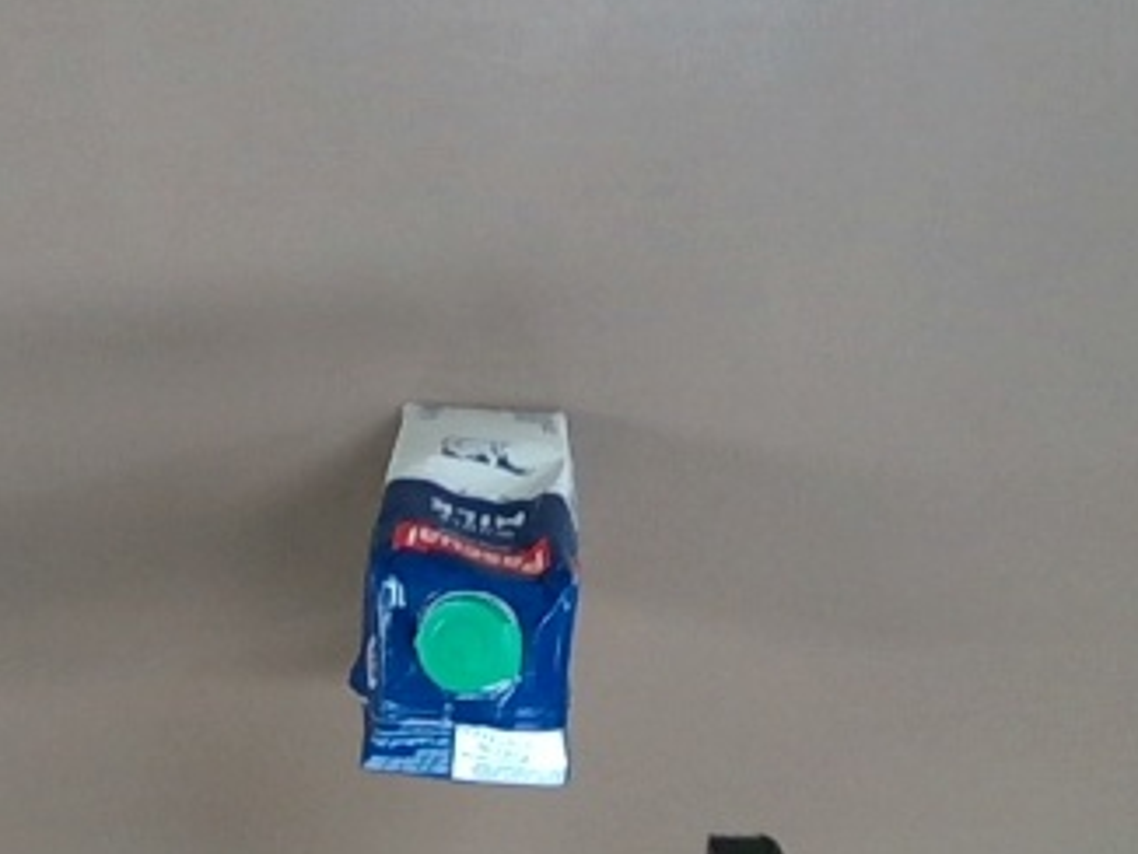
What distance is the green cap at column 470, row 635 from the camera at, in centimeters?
about 45.9 cm

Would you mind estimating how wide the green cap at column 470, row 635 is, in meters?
about 0.034 m

